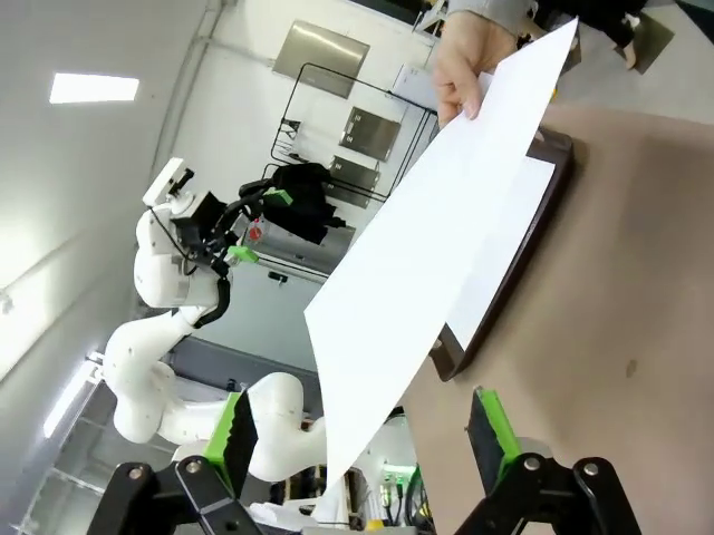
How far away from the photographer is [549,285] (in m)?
0.45

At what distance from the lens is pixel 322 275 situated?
461.5cm

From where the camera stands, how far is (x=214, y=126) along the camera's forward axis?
3811mm

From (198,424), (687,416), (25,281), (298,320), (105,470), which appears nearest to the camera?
(687,416)

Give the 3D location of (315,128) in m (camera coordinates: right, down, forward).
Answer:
(-0.449, -1.536, 3.906)

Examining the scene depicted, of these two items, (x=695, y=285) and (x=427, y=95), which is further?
(x=427, y=95)

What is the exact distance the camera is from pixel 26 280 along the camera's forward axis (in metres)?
1.87

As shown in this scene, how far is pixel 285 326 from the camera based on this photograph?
4.85m

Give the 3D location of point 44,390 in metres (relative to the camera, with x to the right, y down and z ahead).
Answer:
(-2.382, 0.847, 2.275)

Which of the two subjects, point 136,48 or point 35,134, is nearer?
point 35,134

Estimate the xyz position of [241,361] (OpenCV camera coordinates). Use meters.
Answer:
(-1.559, 1.101, 5.109)

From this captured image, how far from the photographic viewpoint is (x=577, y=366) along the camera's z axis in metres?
0.36

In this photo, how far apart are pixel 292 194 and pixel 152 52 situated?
6.493 feet

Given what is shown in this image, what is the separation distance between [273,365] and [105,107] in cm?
378.5

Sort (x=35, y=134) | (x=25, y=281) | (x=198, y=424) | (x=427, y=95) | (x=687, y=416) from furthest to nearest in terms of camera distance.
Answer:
(x=427, y=95)
(x=25, y=281)
(x=35, y=134)
(x=198, y=424)
(x=687, y=416)

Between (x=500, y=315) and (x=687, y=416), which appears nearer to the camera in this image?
(x=687, y=416)

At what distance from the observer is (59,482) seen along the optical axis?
216.4 centimetres

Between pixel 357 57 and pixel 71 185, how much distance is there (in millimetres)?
2900

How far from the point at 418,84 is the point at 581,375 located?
375.2cm

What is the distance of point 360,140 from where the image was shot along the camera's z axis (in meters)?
3.97

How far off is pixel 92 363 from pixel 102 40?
285.5cm

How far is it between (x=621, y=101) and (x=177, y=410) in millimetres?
1971

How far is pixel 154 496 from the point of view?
0.09 metres
